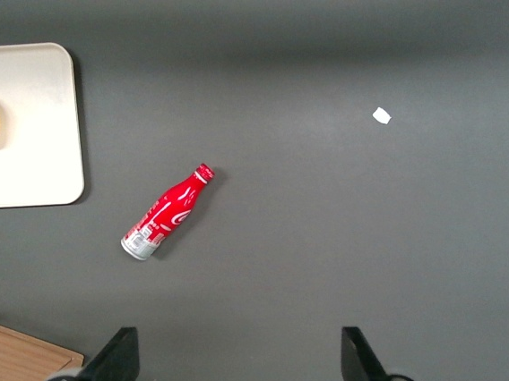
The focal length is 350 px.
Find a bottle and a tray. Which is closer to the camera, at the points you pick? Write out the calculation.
Bottle: at (173, 207), depth ≈ 52.9 cm
Tray: at (31, 167), depth ≈ 58.9 cm
Depths: 52.9 < 58.9
Closer to the camera: bottle
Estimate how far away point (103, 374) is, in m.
0.11
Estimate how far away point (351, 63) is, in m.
0.57
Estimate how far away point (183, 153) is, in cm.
58.8
